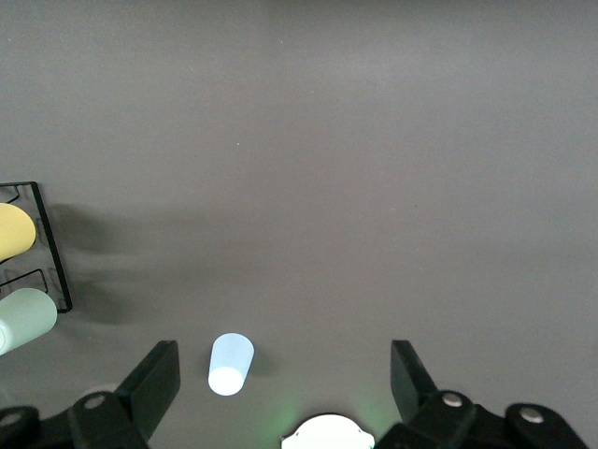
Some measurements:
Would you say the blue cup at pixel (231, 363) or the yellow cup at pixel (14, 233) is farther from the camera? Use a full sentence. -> Of the blue cup at pixel (231, 363) and the yellow cup at pixel (14, 233), the one farther from the camera is the blue cup.
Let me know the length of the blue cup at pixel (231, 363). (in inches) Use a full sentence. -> Based on the photo, the length of the blue cup at pixel (231, 363) is estimated at 4.3 inches.
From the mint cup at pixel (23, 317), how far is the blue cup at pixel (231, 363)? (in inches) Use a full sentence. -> The direct distance between the mint cup at pixel (23, 317) and the blue cup at pixel (231, 363) works out to 11.8 inches.
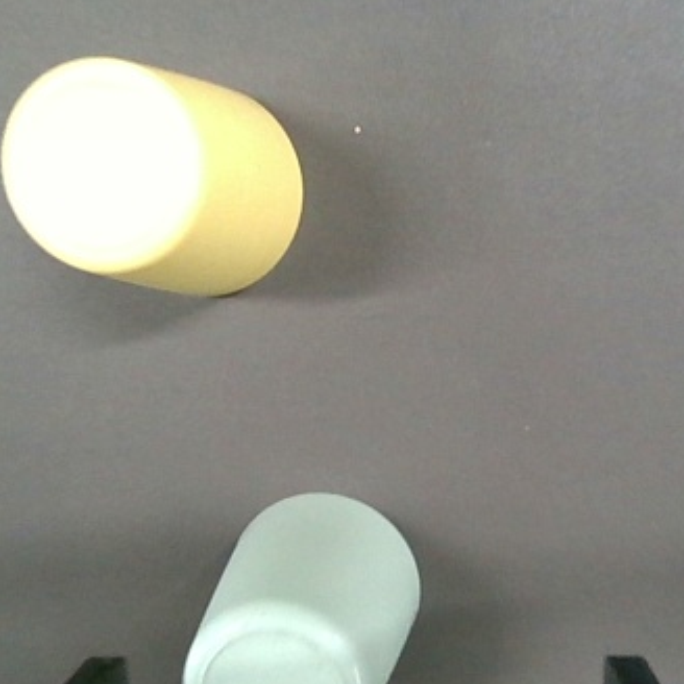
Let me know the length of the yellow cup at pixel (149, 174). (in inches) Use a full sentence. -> Based on the photo, the length of the yellow cup at pixel (149, 174) is estimated at 4.0 inches.
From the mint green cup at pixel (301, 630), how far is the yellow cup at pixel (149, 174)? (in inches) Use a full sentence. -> The direct distance between the mint green cup at pixel (301, 630) and the yellow cup at pixel (149, 174) works out to 5.0 inches.
